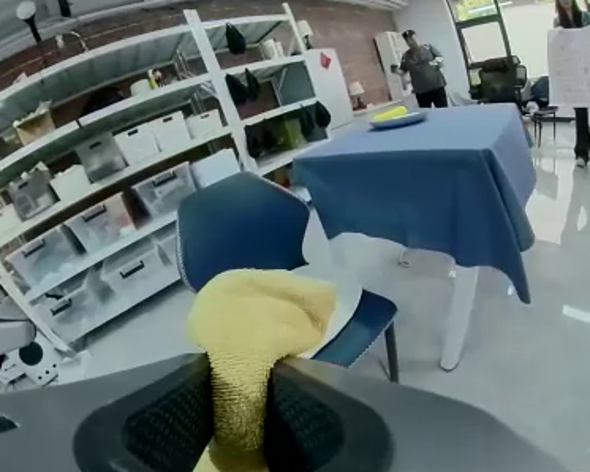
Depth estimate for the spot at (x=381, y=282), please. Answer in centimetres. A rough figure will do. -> 129 cm.
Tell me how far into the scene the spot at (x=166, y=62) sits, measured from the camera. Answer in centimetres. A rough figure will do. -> 168 cm.
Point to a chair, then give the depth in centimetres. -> (x=264, y=247), 77 cm
